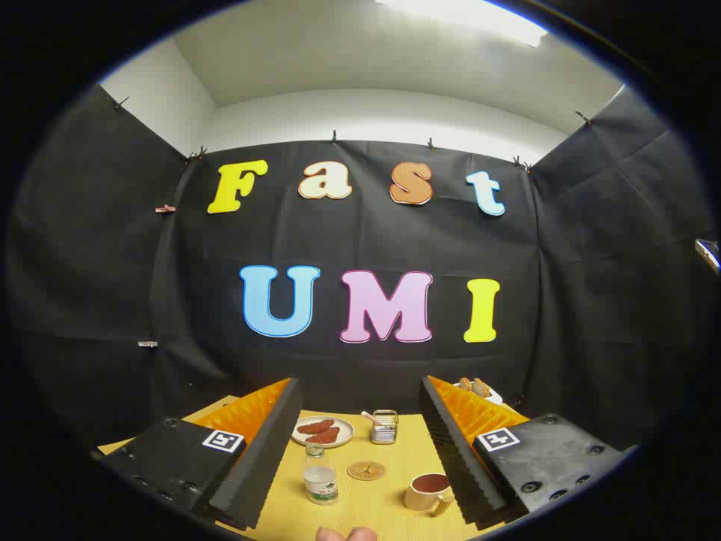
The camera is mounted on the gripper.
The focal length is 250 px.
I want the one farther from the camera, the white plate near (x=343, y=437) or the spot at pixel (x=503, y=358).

The spot at pixel (x=503, y=358)

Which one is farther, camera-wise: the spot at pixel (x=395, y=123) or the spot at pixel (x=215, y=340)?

The spot at pixel (x=395, y=123)

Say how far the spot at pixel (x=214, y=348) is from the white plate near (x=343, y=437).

633 mm

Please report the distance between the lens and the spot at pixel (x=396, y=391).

812 mm

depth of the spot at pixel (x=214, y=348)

820 mm

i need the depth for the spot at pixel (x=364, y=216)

986 mm

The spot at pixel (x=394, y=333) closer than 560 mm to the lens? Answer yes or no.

No

